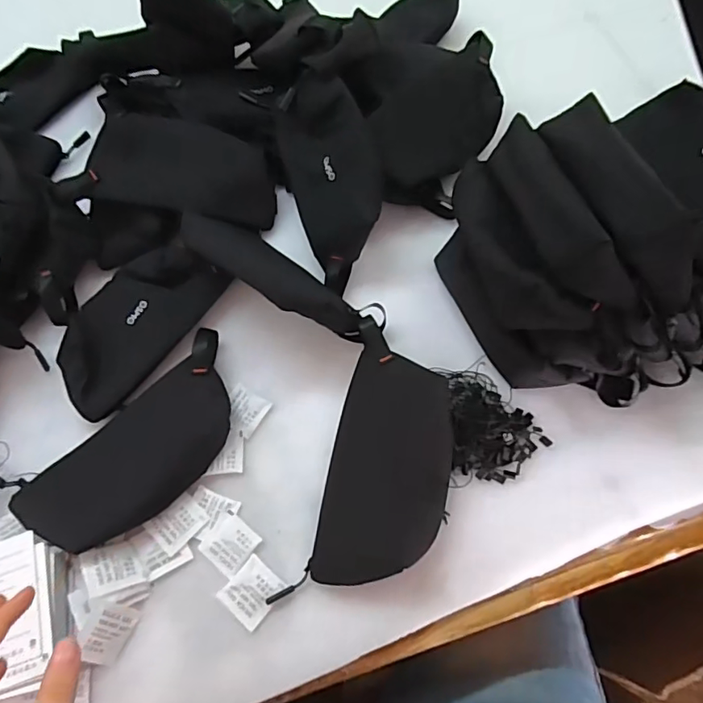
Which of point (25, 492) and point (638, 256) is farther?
point (25, 492)

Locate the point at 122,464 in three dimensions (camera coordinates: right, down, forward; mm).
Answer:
(-183, 91, 409)

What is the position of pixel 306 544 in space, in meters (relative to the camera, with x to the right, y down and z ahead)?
(-0.036, 0.157, 0.415)

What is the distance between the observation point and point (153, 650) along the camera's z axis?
0.396 metres

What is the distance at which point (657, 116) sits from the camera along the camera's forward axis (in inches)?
17.35

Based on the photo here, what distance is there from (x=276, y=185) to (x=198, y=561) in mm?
393

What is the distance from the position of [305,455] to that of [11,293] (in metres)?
0.326

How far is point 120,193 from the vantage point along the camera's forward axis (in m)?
0.522

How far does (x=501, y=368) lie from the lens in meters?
0.462

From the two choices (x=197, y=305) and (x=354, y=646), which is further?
(x=197, y=305)

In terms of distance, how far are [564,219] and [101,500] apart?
1.336 ft

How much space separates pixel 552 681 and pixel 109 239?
59.6 centimetres

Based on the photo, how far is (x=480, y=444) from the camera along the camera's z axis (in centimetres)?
43.8

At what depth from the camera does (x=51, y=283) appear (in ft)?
1.632

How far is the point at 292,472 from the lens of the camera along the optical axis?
0.443 m

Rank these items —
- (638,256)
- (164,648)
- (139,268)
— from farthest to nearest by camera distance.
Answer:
(139,268), (164,648), (638,256)

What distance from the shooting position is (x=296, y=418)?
46.4cm

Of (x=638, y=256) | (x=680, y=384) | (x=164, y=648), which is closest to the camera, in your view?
(x=638, y=256)

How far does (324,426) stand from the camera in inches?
17.87

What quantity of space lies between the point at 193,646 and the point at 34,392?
28.0 centimetres

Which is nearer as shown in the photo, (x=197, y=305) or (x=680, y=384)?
(x=680, y=384)

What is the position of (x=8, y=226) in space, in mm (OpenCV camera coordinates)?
(-328, -120, 488)

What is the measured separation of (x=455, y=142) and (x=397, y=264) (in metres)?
0.146
